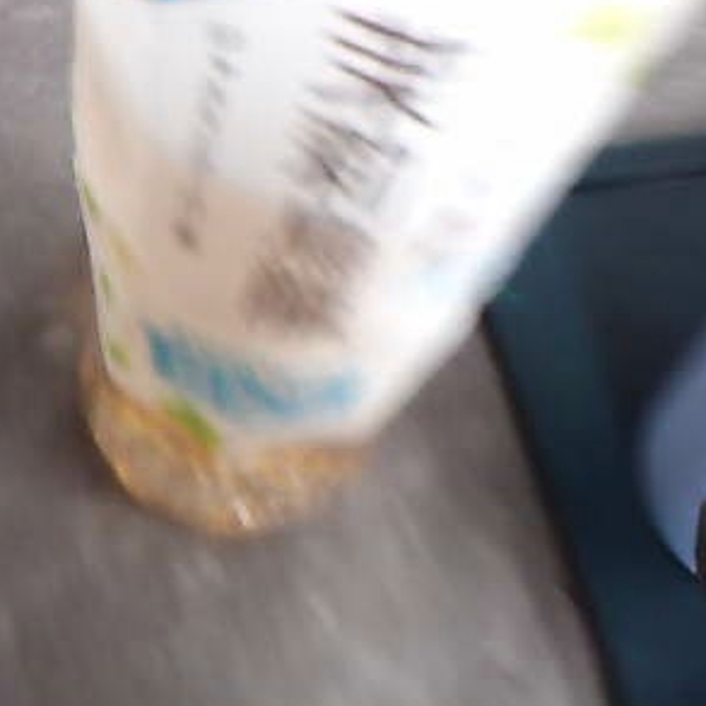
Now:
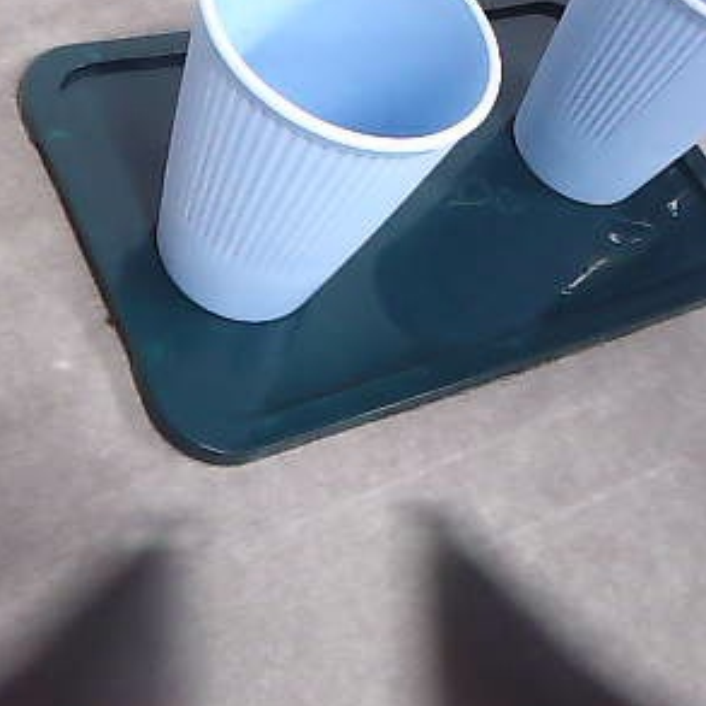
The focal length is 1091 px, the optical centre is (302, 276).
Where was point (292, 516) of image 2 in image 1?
out of view
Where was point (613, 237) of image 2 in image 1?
out of view
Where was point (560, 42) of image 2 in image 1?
out of view
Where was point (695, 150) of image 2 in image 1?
out of view
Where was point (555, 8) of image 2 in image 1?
out of view
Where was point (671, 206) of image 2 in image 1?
out of view
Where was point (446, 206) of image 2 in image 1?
out of view
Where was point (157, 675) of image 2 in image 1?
on the gripper
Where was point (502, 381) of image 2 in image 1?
out of view
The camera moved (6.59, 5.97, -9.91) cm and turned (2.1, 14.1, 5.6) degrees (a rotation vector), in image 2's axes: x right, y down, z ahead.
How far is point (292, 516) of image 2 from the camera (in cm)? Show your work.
Same point in image 1: out of view, so can't triangulate
Depth by eye ≈ 32.9 cm
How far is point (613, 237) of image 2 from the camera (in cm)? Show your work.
Same point in image 1: out of view, so can't triangulate
Depth by eye ≈ 43.1 cm
